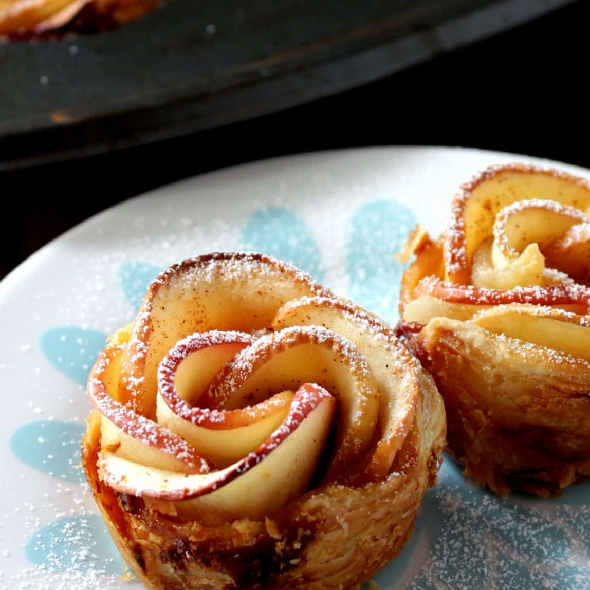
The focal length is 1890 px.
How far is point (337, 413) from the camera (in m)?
0.378
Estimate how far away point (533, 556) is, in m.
0.397
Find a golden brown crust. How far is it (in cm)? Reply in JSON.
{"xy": [297, 531], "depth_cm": 36.4}
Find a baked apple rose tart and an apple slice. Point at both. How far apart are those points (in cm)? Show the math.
Baked apple rose tart: pixel (257, 439), depth ~ 36.4 cm
Apple slice: pixel (241, 477), depth ~ 35.8 cm
Gap across the image ~ 0.7 cm
Depth gap = 36.4 - 35.8 = 0.6 cm
Distance = sqrt(gap across the image**2 + depth gap**2) = sqrt(0.7**2 + 0.6**2) = 0.9 cm
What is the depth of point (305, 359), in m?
0.379
